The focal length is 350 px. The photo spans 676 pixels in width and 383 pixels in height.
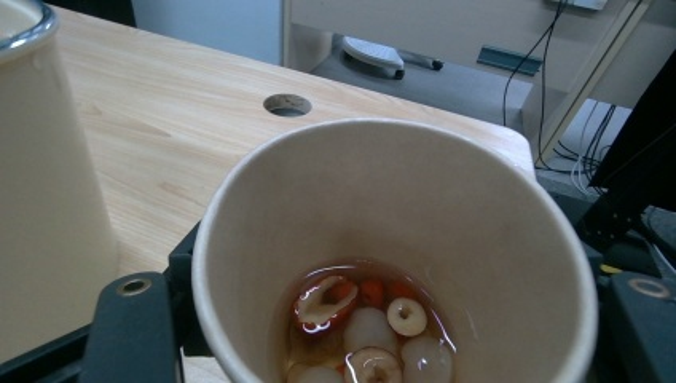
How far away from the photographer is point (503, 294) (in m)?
0.086

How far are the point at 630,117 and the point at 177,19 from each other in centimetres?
177.2

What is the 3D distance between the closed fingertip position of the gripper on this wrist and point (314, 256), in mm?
24

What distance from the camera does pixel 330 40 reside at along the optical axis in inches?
75.79

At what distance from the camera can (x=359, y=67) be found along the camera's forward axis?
1.913 m

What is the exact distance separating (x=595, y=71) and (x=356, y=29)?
0.857 m

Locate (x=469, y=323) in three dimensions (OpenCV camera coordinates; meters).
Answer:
(0.037, 0.037, 0.097)

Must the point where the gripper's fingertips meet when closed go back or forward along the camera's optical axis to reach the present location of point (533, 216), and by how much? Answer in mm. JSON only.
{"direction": "back", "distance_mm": 34}

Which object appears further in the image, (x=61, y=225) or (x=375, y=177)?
(x=61, y=225)

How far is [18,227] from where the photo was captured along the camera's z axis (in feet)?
0.396

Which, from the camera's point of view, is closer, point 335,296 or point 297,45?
point 335,296

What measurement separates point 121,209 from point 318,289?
6.83 inches

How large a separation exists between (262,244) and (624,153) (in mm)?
1312

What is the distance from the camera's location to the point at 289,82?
0.400 meters

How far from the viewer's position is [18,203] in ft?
0.386

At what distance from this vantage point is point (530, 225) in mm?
79

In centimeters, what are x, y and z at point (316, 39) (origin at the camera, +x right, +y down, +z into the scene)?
(-10.5, -76.7, 174.3)

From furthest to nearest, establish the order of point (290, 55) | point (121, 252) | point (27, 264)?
point (290, 55), point (121, 252), point (27, 264)

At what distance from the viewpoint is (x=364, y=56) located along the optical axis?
185.4cm

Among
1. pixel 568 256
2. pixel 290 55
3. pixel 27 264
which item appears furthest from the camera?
pixel 290 55

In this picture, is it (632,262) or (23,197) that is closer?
(23,197)

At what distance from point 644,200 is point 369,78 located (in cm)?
126.0

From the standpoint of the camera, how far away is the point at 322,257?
0.124 metres

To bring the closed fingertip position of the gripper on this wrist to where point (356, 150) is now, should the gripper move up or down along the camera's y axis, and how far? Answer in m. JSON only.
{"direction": "up", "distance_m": 0.018}

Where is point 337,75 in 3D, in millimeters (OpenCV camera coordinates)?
(0, -605, 1814)

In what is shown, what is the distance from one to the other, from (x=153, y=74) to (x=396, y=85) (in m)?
1.584

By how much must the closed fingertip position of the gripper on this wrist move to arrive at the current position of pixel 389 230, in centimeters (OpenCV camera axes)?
(0.9, 0.7, 0.7)
